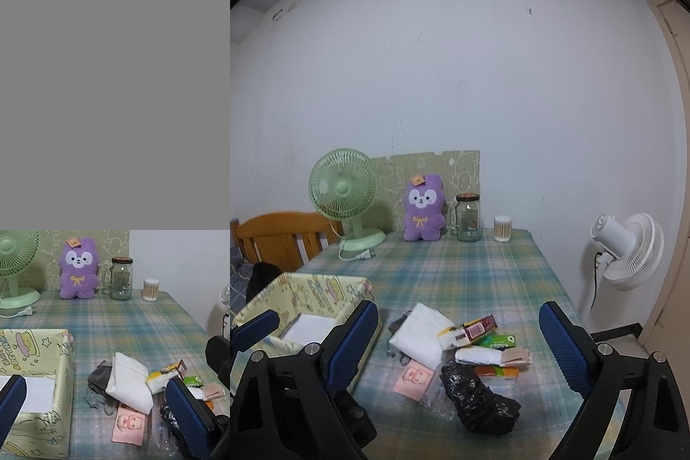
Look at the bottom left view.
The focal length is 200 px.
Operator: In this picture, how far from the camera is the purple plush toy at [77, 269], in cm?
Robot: 62.9 centimetres, roughly.
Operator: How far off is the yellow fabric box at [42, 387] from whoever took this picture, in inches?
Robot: I'd say 11.3 inches.
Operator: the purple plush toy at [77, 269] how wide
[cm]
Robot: 13.5 centimetres, roughly.
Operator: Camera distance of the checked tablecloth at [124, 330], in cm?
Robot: Depth: 47.4 centimetres.
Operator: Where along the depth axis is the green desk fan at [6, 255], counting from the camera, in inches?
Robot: Roughly 19.0 inches.
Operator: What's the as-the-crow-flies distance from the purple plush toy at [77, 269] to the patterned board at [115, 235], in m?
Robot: Looks like 0.204 metres.
